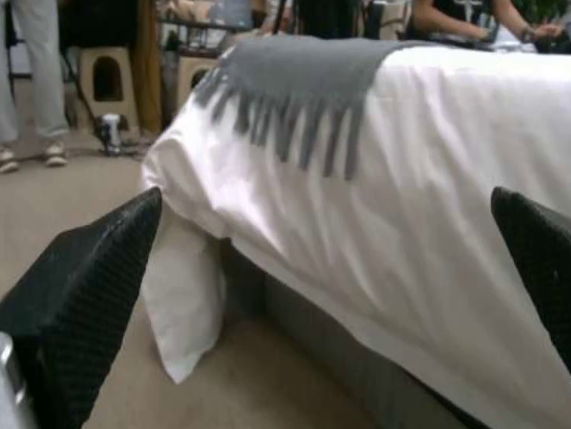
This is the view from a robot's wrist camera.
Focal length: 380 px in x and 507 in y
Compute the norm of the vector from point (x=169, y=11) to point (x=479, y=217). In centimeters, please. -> 191.3 cm
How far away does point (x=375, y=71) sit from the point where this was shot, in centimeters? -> 49.2 cm
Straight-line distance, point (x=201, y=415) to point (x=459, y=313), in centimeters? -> 54.5 cm
